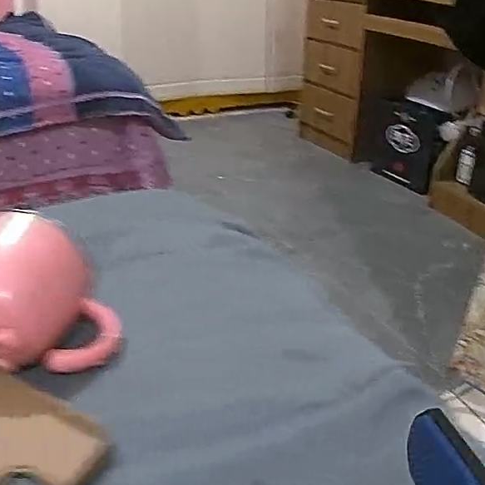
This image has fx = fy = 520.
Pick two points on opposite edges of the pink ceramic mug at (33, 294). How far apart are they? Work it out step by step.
Actual size ~ 8.4 cm
Edge pixels: (33, 213), (33, 363)
Apparent size = 363 - 213 = 150 px
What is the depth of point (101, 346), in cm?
28.7
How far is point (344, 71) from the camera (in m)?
1.891
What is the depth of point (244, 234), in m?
0.406
